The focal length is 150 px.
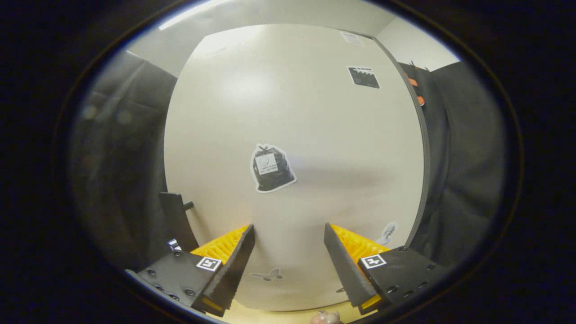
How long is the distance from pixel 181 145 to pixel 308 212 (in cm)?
17.1

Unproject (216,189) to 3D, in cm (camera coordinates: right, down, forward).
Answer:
(-8.0, 2.6, 14.0)

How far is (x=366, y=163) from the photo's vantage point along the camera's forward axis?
0.454 feet

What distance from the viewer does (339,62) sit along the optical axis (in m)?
0.137

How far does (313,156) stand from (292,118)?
49mm

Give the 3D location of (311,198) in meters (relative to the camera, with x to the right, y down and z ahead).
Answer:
(0.019, 0.034, 0.139)

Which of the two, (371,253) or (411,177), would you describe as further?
(411,177)

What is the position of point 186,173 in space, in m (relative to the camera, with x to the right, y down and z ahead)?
(-0.123, 0.007, 0.140)

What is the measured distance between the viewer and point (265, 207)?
0.459 feet

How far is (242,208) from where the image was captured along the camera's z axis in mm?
140

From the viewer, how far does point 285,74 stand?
13.8cm

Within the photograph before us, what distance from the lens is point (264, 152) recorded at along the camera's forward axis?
0.139m

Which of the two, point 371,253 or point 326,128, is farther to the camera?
point 326,128

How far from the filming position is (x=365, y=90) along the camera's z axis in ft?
0.449

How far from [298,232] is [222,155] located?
0.121 metres

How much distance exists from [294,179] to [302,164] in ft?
0.057

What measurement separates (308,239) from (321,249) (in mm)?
24

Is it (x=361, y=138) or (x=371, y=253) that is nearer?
(x=371, y=253)

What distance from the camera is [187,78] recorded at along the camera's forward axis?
0.140 meters

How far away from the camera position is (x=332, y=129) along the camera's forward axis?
0.138 m

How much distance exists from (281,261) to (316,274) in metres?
0.055
